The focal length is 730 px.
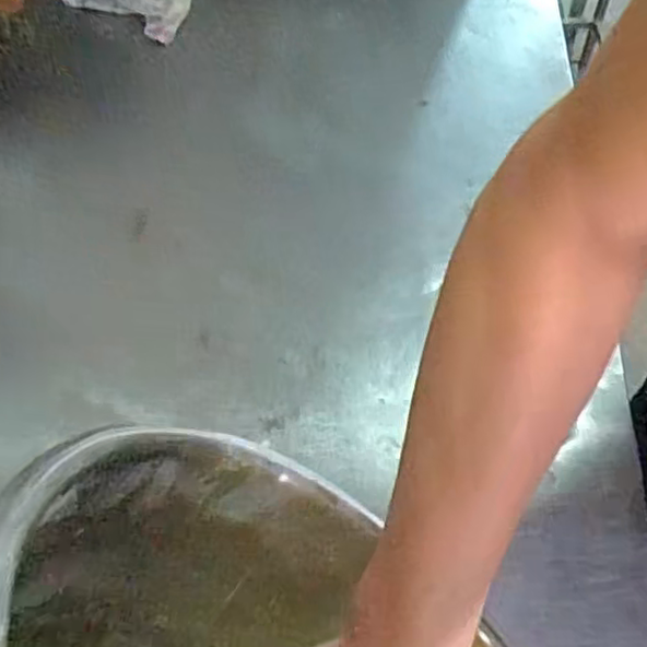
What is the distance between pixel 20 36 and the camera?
2.531 ft

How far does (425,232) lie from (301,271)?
5.03 inches

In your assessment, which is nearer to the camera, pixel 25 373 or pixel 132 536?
pixel 132 536

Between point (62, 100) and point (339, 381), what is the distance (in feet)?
1.42

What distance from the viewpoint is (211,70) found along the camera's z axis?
0.84 metres

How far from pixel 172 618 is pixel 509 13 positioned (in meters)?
0.73

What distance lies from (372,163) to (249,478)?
0.40m

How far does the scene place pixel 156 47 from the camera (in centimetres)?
83.2

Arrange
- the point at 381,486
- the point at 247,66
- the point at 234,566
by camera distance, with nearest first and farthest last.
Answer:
1. the point at 234,566
2. the point at 381,486
3. the point at 247,66

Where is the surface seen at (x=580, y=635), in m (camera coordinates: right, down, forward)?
(0.195, 0.235, 0.557)

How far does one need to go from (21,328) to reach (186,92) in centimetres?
33.0

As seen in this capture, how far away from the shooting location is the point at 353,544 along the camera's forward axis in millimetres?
499

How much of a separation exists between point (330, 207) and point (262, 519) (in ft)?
1.17

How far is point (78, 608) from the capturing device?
45.3 centimetres

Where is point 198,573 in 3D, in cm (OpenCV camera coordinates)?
(-7.8, 15.7, 47.8)

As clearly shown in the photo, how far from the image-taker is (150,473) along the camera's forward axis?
0.40 meters

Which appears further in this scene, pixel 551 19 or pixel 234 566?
pixel 551 19

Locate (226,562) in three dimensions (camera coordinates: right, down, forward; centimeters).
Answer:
(-6.1, 15.2, 48.3)

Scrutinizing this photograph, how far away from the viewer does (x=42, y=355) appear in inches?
34.07

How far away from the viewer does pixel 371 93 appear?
0.83m

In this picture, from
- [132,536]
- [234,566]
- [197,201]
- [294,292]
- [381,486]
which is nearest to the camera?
[132,536]

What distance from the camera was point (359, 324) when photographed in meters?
0.68
